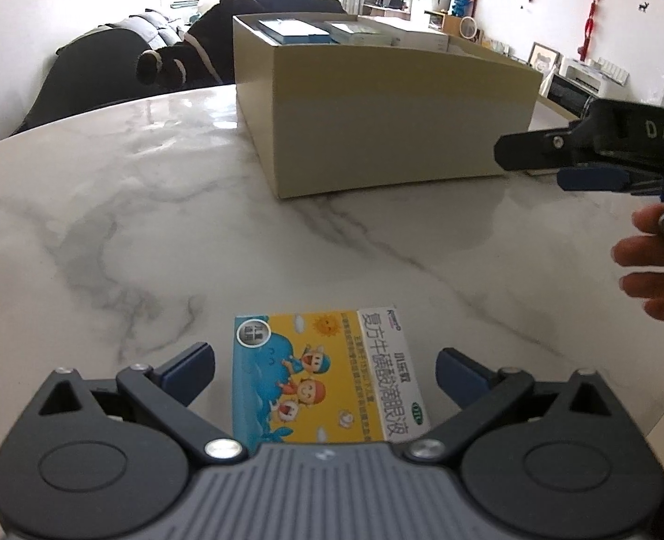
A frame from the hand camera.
### Of the point at [382, 313] and the point at [288, 130], which has the smaller depth?
The point at [382, 313], it seems.

### Camera-wise, the point at [408, 145] or the point at [327, 10], which is closer?
The point at [408, 145] is closer to the camera.

### In this picture, how far from the camera is the point at [308, 314] in cm?
Roughly 15.3 cm from the viewpoint.

### What is the depth value of the point at [487, 401] in cm?
It's roughly 7.7 cm from the lens.

### What's the range from the camera to the point at [455, 257] in cm?
The camera is 21.8 cm from the point at [455, 257].

